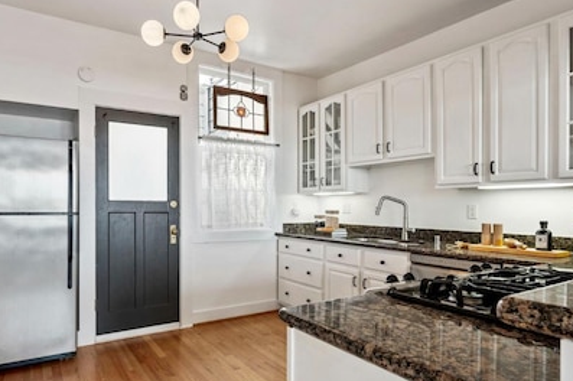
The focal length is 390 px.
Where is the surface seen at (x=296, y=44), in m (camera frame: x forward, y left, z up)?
(3.81, -0.07, 1.41)

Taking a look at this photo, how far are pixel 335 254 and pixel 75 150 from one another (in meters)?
2.39

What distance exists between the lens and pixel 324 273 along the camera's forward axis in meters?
3.74

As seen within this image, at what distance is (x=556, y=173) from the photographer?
2.61 metres

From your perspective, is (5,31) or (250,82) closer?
(5,31)

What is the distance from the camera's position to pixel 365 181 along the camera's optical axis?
4197 mm

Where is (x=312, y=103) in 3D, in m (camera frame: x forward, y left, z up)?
(4.51, -0.27, 0.99)

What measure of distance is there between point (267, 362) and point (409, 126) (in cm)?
228

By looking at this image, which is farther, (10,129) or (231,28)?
(10,129)

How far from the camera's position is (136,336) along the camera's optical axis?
335cm

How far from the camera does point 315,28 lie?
3.50 m

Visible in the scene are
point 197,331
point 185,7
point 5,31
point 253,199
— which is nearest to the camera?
point 185,7

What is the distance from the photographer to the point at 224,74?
4.11 meters

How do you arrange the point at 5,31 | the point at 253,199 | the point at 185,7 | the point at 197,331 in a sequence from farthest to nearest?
the point at 253,199 → the point at 197,331 → the point at 5,31 → the point at 185,7

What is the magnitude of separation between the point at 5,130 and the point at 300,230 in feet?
10.2

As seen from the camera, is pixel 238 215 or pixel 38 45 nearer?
pixel 38 45

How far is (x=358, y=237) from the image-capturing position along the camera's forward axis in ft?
13.4

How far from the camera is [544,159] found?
2630 millimetres

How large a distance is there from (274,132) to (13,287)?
9.63 feet

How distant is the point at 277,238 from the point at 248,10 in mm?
2350

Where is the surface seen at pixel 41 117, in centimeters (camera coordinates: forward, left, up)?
(326, 220, 65)

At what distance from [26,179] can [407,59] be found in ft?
11.3

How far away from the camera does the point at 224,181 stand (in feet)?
13.1
